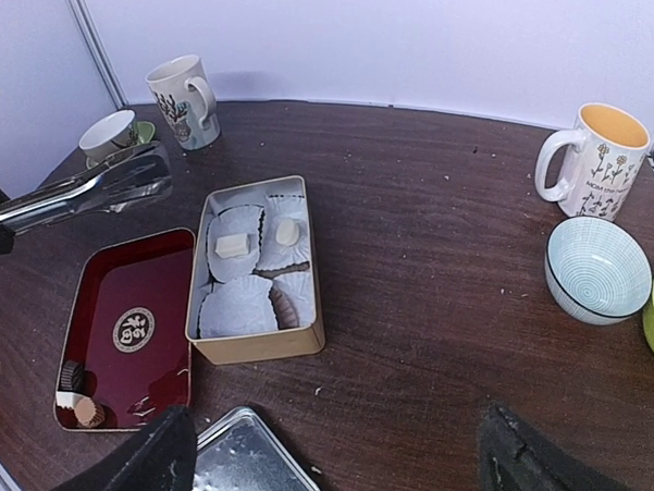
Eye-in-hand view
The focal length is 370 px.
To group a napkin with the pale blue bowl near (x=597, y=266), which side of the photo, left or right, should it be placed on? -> right
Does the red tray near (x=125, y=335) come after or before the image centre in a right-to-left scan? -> after
